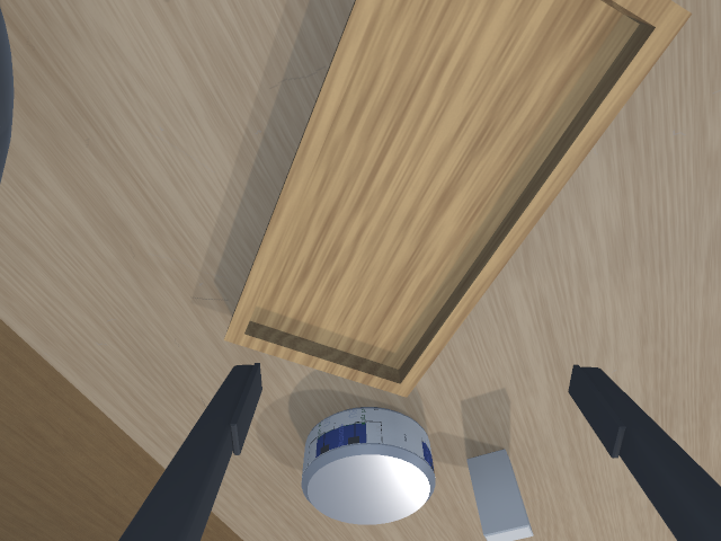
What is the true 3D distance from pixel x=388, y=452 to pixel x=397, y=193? approximately 6.1 inches
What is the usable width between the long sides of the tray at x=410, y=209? approximately 3.6 inches
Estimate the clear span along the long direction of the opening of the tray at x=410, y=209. approximately 7.7 inches
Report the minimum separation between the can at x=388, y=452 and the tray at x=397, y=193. approximately 1.2 inches
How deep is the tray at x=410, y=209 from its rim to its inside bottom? approximately 0.4 inches
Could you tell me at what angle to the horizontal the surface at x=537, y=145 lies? approximately 0°
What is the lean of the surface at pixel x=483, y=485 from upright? approximately 0°
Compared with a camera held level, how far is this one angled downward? approximately 57°
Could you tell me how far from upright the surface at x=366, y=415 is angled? approximately 0°
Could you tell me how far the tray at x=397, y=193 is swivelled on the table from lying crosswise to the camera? approximately 65°
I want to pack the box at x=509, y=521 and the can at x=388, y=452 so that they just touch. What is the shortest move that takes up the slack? approximately 1.2 inches
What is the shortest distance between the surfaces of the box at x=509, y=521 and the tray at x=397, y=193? approximately 3.9 inches
